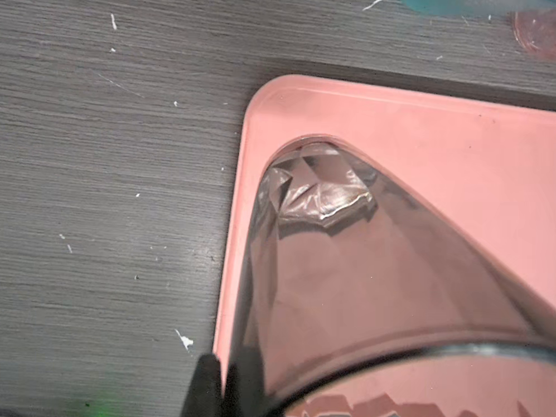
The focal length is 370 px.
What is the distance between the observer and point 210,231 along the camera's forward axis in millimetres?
297

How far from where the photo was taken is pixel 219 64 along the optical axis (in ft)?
0.85

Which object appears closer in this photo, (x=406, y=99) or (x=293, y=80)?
(x=293, y=80)

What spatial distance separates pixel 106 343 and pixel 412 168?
284 mm

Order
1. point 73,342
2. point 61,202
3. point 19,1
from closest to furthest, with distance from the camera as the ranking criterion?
point 19,1
point 61,202
point 73,342

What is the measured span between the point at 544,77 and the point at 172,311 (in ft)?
1.10

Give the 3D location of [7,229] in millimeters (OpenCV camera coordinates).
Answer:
(-212, 16, 270)

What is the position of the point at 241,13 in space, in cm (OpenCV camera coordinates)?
(-2.6, -12.8, 25.0)

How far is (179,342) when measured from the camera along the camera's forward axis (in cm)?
32.4

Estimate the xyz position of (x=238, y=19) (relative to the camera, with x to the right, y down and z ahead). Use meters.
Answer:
(-0.028, -0.125, 0.251)

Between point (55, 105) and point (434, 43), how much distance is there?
27.9 centimetres

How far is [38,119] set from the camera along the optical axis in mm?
248

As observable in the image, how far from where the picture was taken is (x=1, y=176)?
10.10 inches

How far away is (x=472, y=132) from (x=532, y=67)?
0.06 meters

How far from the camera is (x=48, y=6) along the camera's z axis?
8.92 inches

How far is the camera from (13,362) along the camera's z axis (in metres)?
0.31

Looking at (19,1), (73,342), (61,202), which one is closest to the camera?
(19,1)

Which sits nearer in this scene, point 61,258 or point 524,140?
point 61,258

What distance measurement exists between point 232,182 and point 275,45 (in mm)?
100

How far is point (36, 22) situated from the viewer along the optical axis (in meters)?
0.23

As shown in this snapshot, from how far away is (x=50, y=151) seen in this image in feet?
0.84

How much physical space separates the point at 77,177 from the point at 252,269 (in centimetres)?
21.2

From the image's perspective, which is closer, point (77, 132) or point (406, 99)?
point (77, 132)
